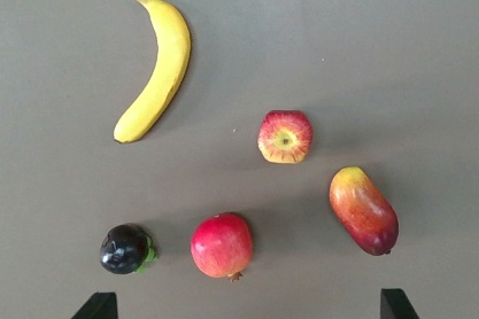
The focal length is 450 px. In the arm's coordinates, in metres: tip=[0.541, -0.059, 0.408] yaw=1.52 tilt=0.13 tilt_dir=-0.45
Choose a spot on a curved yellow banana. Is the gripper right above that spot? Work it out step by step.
Curved yellow banana: pixel (145, 110)
Going straight down, the gripper lands at: (286, 123)
Offset right in the picture: about -0.171 m
Offset up in the picture: about 0.015 m
Picture right, in the arm's axes = (cos(yaw), sin(yaw)) = (cos(1.52), sin(1.52)) = (0.051, 0.999)
Picture up, in the arm's axes = (-sin(yaw), cos(yaw)) = (-0.999, 0.051)
Move = offset right * picture right + offset up * picture up = -0.171 * (0.051, 0.999) + 0.015 * (-0.999, 0.051) = (-0.024, -0.170) m
New position = tip + move = (0.541, -0.059) + (-0.024, -0.170) = (0.517, -0.229) m
Distance to move = sqrt((-0.024)^2 + (-0.170)^2) = 0.172 m
Lined up (within 0.02 m)? 0.172 >= 0.02, so no
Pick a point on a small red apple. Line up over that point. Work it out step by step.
Small red apple: pixel (285, 133)
Going straight down, the gripper lands at: (286, 123)
Offset right in the picture: about -0.001 m
Offset up in the picture: about -0.012 m
Picture right, in the arm's axes = (cos(yaw), sin(yaw)) = (cos(1.52), sin(1.52)) = (0.051, 0.999)
Picture up, in the arm's axes = (-sin(yaw), cos(yaw)) = (-0.999, 0.051)
Move = offset right * picture right + offset up * picture up = -0.001 * (0.051, 0.999) + (-0.012) * (-0.999, 0.051) = (0.012, -0.002) m
New position = tip + move = (0.541, -0.059) + (0.012, -0.002) = (0.553, -0.061) m
Distance to move = sqrt(0.012^2 + (-0.002)^2) = 0.012 m
Lined up before moving (within 0.02 m)? 0.012 < 0.02, so yes
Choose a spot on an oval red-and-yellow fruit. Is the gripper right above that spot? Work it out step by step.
Oval red-and-yellow fruit: pixel (360, 204)
Going straight down, the gripper lands at: (286, 123)
Offset right in the picture: about 0.087 m
Offset up in the picture: about -0.104 m
Picture right, in the arm's axes = (cos(yaw), sin(yaw)) = (cos(1.52), sin(1.52)) = (0.051, 0.999)
Picture up, in the arm's axes = (-sin(yaw), cos(yaw)) = (-0.999, 0.051)
Move = offset right * picture right + offset up * picture up = 0.087 * (0.051, 0.999) + (-0.104) * (-0.999, 0.051) = (0.108, 0.082) m
New position = tip + move = (0.541, -0.059) + (0.108, 0.082) = (0.649, 0.023) m
Distance to move = sqrt(0.108^2 + 0.082^2) = 0.136 m
Lined up (within 0.02 m)? 0.136 >= 0.02, so no
